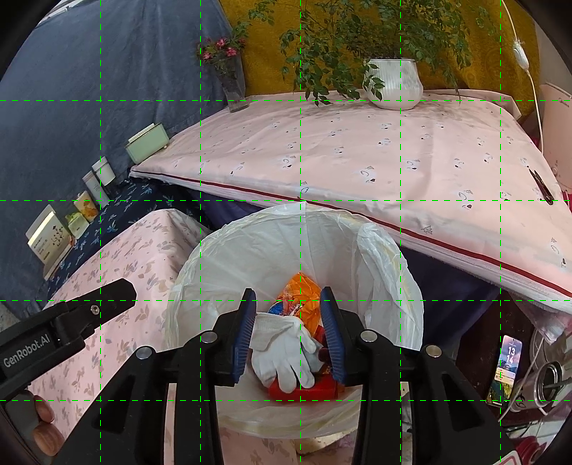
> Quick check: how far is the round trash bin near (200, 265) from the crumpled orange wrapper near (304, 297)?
0.171 meters.
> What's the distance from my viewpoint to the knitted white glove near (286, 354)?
0.295 meters.
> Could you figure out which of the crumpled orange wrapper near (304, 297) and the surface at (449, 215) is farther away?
The crumpled orange wrapper near (304, 297).
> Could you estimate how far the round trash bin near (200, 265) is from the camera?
0.264 meters.
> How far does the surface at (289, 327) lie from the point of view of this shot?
0.309 meters.
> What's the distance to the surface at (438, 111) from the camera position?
0.390 meters.
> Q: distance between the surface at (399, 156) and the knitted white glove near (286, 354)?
0.329 meters.
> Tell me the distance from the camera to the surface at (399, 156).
0.272 meters.
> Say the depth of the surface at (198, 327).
0.235 meters.
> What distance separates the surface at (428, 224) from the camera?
0.179 meters.
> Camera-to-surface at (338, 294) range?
0.343 meters.
